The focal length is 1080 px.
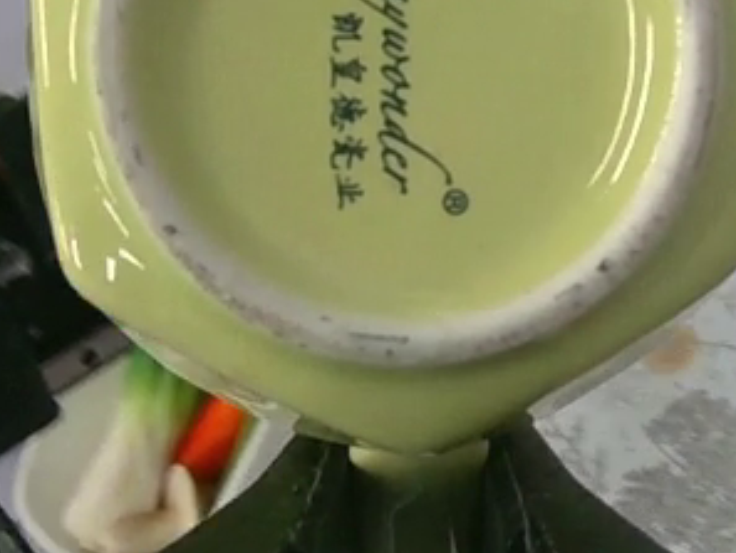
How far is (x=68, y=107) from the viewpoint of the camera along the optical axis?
0.08 m

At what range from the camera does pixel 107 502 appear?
73.7 cm

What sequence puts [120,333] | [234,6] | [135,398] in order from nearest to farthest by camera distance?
[234,6], [120,333], [135,398]

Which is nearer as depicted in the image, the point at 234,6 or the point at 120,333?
the point at 234,6

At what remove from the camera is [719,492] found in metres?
0.51

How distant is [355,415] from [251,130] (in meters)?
0.02

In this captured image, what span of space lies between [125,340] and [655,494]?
296 mm

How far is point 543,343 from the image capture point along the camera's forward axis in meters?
0.08

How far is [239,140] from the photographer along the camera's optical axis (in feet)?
0.25

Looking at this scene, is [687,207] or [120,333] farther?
[120,333]

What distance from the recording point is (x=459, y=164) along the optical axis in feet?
0.25

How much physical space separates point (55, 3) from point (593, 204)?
0.135 ft

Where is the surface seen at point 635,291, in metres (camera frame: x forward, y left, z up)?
(0.080, -0.020, -0.001)

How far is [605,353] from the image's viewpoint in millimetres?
83

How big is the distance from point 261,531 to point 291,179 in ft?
0.11

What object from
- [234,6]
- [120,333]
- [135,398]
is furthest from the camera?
[135,398]

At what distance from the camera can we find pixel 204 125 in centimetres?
7.6

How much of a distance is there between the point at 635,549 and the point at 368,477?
39 mm

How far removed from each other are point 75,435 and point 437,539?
755 millimetres

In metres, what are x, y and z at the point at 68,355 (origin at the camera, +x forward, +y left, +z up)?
(0.352, 0.096, -0.026)

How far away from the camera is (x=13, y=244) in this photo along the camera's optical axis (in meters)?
0.33

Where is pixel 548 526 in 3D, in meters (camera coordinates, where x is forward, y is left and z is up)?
(0.092, -0.016, -0.022)
